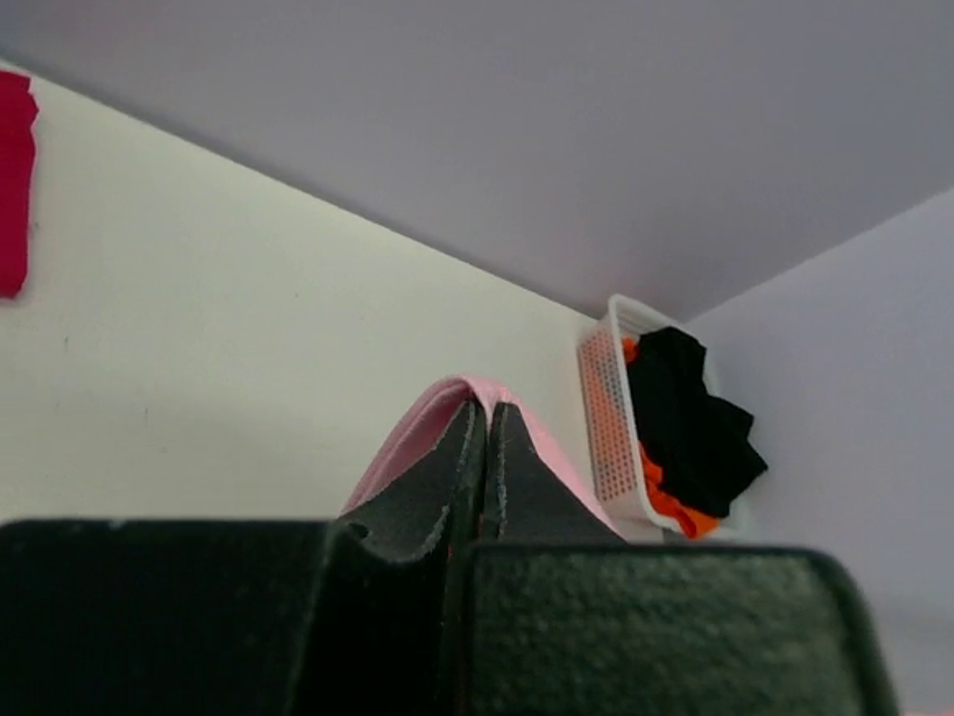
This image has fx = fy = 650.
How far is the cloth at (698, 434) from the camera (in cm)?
99.4
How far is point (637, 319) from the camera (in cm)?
101.3
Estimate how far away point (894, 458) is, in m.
0.843
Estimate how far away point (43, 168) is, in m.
0.581
